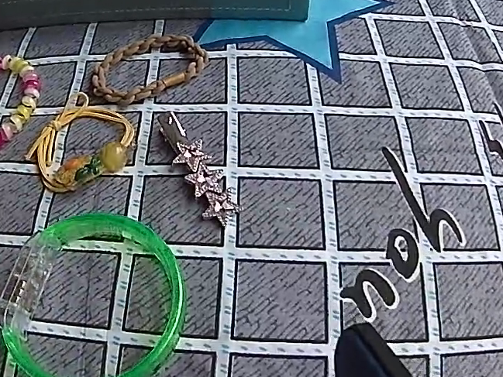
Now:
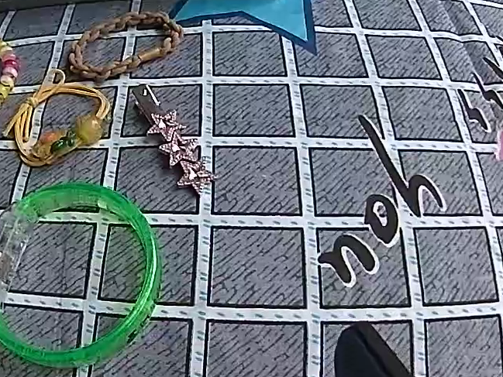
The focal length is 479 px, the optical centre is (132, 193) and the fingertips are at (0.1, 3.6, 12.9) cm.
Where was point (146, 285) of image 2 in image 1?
[172, 318]
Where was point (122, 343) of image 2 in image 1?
[146, 375]
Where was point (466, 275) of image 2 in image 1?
[482, 310]
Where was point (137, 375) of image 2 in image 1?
out of view
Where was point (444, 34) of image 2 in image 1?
[466, 62]
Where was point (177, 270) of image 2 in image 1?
[202, 303]
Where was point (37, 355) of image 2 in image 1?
out of view
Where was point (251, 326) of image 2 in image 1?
[273, 360]
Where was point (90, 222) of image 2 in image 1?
[114, 252]
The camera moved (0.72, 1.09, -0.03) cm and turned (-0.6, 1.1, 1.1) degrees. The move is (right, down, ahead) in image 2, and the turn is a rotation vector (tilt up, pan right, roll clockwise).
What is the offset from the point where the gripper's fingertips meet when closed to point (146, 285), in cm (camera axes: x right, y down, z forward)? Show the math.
Same point in image 1: (172, 318)
Lens distortion: too large to triangulate
Depth by eye ≈ 17.3 cm
Right of the camera = (x - centre x) × depth / focal length = (146 - 132) × 17.3 / 479 = 0.5 cm
Down from the camera = (y - centre y) × depth / focal length = (285 - 193) × 17.3 / 479 = 3.3 cm
From the fingertips = (right, down, depth) - fingertips = (0.5, 3.3, 17.3) - (0.1, 3.6, 12.9) = (0.4, -0.3, 4.4) cm
Between the fingers? no
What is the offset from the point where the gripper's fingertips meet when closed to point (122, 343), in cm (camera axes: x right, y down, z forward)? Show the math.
Same point in image 1: (146, 375)
Lens distortion: too large to triangulate
Depth by eye ≈ 17.0 cm
Right of the camera ≈ -0.4 cm
Down from the camera ≈ 5.5 cm
From the fingertips = (right, down, depth) - fingertips = (-0.4, 5.5, 17.0) - (0.1, 3.6, 12.9) = (-0.5, 1.9, 4.1) cm
Between the fingers? no
